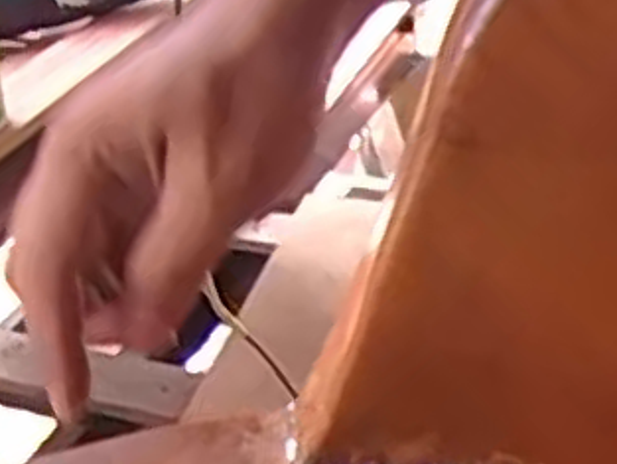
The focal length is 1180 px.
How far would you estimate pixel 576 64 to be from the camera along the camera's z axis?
0.261 m

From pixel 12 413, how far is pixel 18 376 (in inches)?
1.94

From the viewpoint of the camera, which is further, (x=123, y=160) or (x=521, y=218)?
(x=123, y=160)

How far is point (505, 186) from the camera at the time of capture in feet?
0.886

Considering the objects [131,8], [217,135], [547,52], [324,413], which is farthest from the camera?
[131,8]

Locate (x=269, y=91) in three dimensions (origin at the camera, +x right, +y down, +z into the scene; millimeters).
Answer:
(-12, -41, 349)

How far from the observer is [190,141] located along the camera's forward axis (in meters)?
0.331

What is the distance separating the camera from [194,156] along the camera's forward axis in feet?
1.090

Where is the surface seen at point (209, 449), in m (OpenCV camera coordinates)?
(-0.026, 0.057, 0.309)

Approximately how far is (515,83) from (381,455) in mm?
99

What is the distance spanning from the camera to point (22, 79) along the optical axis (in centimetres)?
88.3

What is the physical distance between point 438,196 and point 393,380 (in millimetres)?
48

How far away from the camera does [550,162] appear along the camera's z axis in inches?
10.52

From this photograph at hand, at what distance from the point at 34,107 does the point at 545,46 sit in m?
0.634

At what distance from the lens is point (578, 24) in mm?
258

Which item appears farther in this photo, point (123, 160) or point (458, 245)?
point (123, 160)

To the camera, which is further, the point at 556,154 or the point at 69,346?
the point at 69,346

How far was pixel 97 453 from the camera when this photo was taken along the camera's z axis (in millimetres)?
308

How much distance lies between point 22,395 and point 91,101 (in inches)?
48.99

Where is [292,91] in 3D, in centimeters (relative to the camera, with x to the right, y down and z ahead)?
(-0.5, -4.2, 35.5)

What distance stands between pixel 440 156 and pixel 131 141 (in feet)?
0.351

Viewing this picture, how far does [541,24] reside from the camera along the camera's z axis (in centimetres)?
26.0

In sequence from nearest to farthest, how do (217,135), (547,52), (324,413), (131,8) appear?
(547,52)
(324,413)
(217,135)
(131,8)
